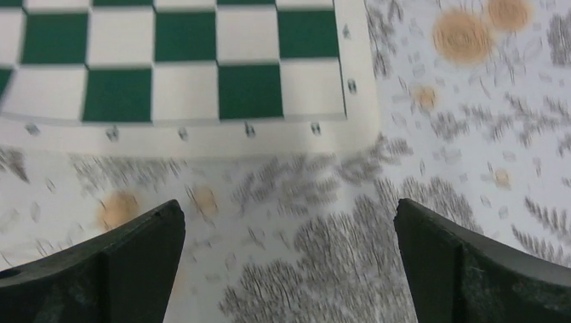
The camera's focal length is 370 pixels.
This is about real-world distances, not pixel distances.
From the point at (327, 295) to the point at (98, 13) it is 0.211m.
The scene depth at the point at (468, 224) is 0.210m.
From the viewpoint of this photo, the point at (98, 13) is 0.221m away.
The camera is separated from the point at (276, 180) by 0.207m.
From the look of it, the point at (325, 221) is 0.204m from the camera.
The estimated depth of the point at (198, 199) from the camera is 0.201m.
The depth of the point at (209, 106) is 0.214m.
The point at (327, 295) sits 0.195m from the camera.
